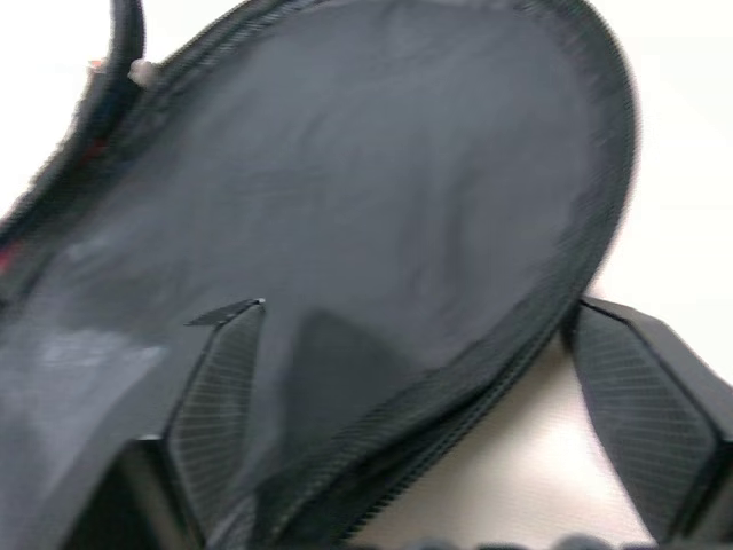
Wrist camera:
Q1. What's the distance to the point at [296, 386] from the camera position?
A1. about 9.9 centimetres

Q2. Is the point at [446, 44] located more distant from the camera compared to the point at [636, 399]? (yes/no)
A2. yes

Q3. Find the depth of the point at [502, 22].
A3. about 12.6 centimetres

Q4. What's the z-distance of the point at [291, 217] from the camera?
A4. about 12.6 centimetres

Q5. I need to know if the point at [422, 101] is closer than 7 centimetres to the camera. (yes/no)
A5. no

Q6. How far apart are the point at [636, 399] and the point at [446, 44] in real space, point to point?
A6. about 10.8 centimetres

